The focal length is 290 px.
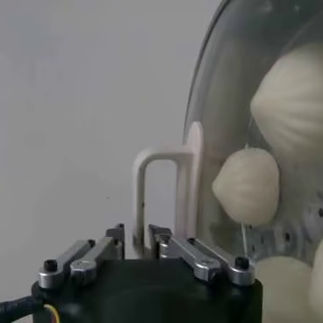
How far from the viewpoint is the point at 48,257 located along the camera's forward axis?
1.731 feet

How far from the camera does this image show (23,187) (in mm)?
494

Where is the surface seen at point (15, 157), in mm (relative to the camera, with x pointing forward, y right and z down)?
(482, -260, -7)

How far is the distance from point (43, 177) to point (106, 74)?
8.43 inches

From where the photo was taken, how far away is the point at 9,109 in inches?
18.42

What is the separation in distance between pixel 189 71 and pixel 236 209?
0.303 meters

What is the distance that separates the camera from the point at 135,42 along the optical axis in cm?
48.9

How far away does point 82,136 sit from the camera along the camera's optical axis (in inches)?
19.61

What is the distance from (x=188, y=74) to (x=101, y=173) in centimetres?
23.0

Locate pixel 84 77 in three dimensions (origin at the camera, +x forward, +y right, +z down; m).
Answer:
(0.484, -0.133, -0.144)

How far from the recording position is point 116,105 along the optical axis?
19.69 inches

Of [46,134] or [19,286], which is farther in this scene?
[19,286]

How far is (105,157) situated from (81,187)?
0.071 metres

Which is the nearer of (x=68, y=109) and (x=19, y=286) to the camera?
(x=68, y=109)

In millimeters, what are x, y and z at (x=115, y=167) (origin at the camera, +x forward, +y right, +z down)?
(518, -85, 10)

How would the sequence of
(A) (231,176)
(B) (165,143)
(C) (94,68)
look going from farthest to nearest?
(B) (165,143) → (C) (94,68) → (A) (231,176)

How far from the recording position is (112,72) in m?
0.491

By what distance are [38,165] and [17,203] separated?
8.3 cm

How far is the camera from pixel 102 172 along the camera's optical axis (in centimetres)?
51.6

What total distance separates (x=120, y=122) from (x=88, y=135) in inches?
2.44

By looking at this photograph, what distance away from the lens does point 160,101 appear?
20.08 inches

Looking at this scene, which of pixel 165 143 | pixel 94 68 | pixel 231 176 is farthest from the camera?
pixel 165 143

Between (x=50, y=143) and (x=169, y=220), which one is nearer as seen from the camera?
(x=50, y=143)
